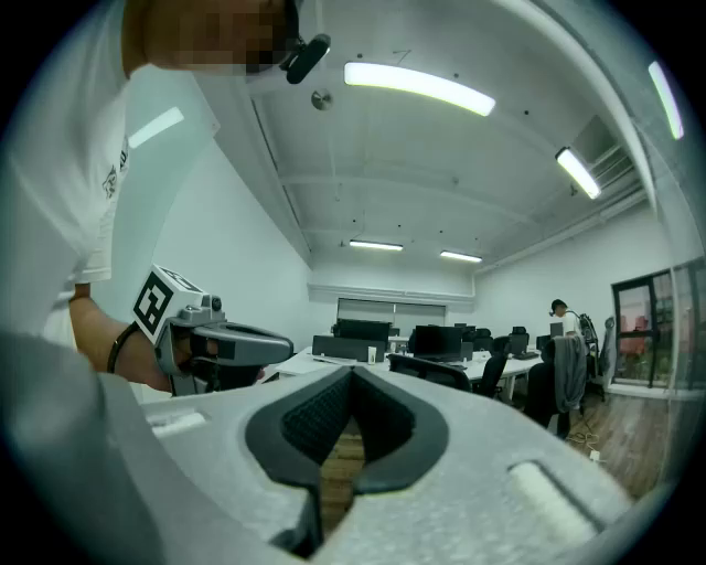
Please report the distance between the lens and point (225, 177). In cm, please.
Point (225, 177) is at a depth of 127.5 cm.

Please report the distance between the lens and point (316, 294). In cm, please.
Point (316, 294) is at a depth of 514.3 cm.

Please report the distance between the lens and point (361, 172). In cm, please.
Point (361, 172) is at a depth of 257.0 cm.

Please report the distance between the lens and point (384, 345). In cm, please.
Point (384, 345) is at a depth of 191.7 cm.

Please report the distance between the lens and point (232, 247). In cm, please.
Point (232, 247) is at a depth of 159.7 cm.

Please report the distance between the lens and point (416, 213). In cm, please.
Point (416, 213) is at a depth of 346.5 cm.

